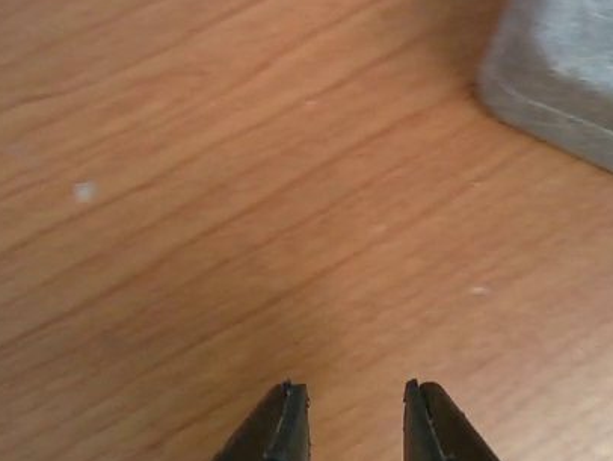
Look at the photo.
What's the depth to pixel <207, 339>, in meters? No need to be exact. approx. 0.12 meters
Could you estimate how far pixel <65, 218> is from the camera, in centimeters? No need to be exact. approx. 13 centimeters
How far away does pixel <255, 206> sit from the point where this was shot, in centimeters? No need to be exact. approx. 13 centimeters
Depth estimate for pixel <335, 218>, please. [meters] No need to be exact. approx. 0.13 meters
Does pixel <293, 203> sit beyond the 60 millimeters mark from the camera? yes
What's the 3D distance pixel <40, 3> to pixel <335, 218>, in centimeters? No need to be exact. approx. 8 centimeters
